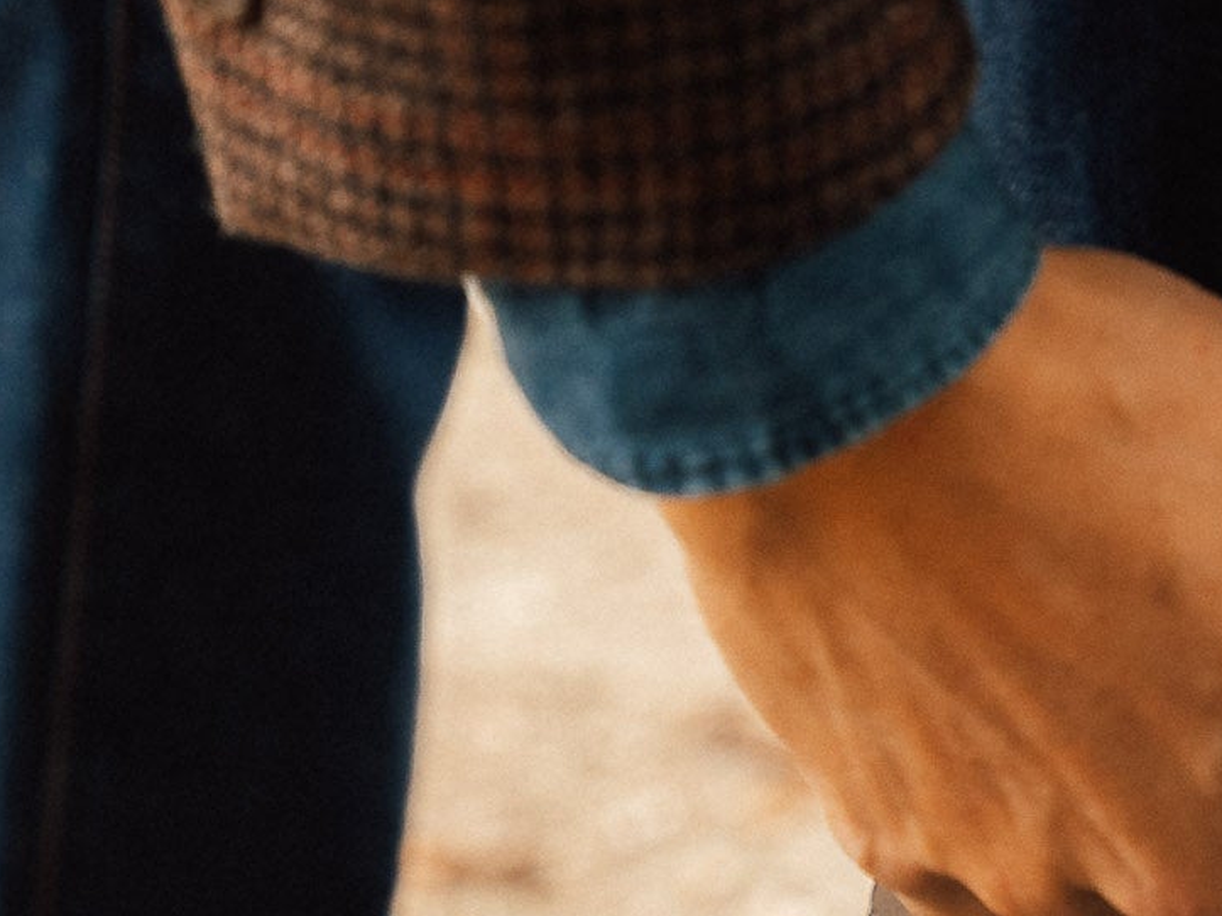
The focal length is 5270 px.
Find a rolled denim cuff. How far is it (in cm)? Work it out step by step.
Location: (780, 340)
Edges: (540, 418), (1038, 249)
Size in the image = √((1038 − 540)² + (418 − 249)²) = 526 px
Real size ≈ 7.2 cm
Depth = focal length × real size / size in the image = 5270 × 7.2 / 526 = 72.1 cm
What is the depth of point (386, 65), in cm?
70.7
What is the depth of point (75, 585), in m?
1.031
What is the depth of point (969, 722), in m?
0.747
